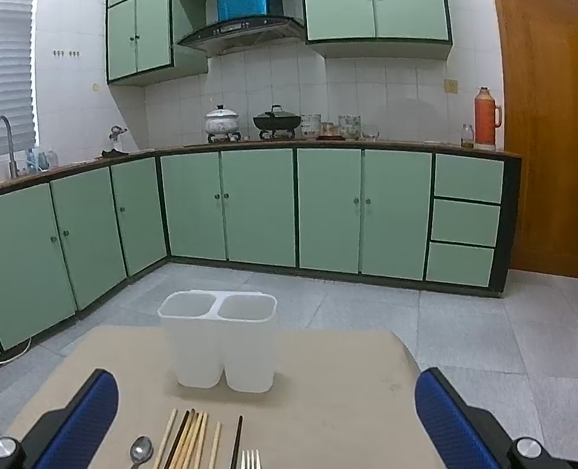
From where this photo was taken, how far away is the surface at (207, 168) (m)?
2.133
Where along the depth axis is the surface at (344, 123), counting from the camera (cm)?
189.3
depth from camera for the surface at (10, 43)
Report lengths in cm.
148.0
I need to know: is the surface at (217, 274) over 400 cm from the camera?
No.
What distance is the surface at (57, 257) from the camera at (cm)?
148.9
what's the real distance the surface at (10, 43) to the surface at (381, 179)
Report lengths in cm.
236.9
